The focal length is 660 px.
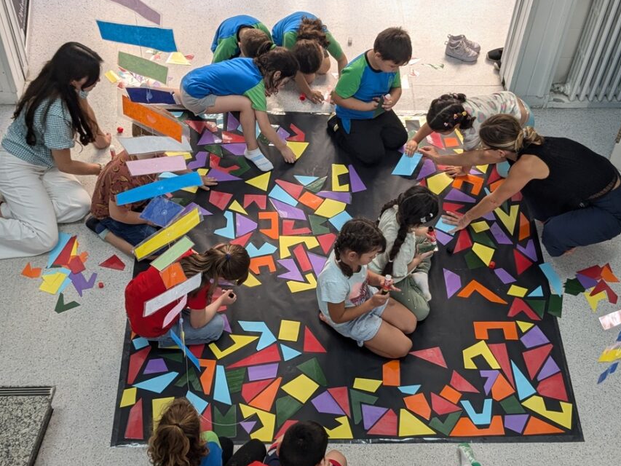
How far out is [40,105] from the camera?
9.59 ft

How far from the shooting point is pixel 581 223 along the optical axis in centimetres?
313

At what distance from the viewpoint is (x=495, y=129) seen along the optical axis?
2.93 meters

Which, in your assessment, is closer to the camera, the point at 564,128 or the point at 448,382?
the point at 448,382

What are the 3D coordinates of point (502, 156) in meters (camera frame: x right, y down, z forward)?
(0.90, -0.36, 3.08)

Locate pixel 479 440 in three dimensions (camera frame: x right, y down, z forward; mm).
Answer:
(669, 820, 2623)

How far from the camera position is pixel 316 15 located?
4.63m

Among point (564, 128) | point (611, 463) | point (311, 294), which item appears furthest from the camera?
point (564, 128)

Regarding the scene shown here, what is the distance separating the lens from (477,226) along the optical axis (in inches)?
134

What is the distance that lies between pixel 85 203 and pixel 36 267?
0.39 m

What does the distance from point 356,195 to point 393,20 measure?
1746 millimetres

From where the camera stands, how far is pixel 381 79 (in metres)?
3.56

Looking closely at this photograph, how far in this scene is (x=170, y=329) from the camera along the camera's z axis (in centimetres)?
271

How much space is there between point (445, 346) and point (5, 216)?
2136mm

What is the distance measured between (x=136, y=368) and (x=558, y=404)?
1.75 meters

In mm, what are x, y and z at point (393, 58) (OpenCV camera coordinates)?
(417, -876, 3321)

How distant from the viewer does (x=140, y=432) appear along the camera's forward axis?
8.47 ft

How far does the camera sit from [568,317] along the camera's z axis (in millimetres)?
3044

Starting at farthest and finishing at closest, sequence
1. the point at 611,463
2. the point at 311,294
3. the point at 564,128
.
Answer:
the point at 564,128, the point at 311,294, the point at 611,463

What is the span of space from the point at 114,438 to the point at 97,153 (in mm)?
1673

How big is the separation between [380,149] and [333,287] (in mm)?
1287

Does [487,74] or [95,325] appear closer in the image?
[95,325]

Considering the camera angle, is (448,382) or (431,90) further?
(431,90)
